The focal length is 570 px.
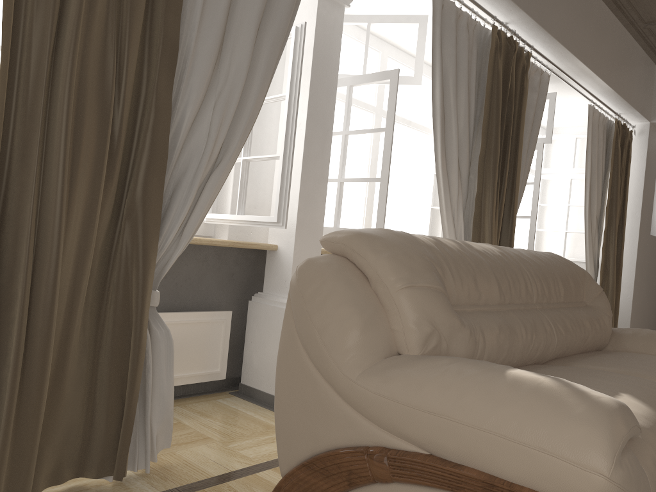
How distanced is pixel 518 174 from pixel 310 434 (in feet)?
8.32

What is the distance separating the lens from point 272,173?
10.5 ft

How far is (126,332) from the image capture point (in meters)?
1.78

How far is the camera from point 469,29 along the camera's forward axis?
325 centimetres

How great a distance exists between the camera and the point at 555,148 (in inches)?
239

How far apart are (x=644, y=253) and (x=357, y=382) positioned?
5.15 m

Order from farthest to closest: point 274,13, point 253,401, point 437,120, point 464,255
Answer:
1. point 437,120
2. point 253,401
3. point 274,13
4. point 464,255

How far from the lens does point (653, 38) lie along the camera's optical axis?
4.93 meters

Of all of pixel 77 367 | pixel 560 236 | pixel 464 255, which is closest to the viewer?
pixel 77 367

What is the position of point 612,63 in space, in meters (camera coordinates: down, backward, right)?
(-1.46, -4.55, 2.28)

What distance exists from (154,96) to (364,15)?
2030 mm

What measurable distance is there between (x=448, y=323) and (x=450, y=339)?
0.05 metres

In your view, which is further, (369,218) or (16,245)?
(369,218)

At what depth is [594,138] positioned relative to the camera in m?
4.87

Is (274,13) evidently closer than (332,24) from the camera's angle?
Yes

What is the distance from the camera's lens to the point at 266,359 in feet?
9.37

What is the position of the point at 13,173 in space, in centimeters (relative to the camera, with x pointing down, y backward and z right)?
(-19, -152, -84)

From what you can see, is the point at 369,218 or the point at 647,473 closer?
the point at 647,473

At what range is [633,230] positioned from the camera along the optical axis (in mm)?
5511

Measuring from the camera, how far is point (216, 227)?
306cm

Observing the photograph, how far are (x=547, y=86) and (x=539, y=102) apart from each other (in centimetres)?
13

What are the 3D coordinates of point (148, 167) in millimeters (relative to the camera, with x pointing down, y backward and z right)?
(-244, -1766, -557)

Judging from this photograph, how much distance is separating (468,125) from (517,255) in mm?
1134
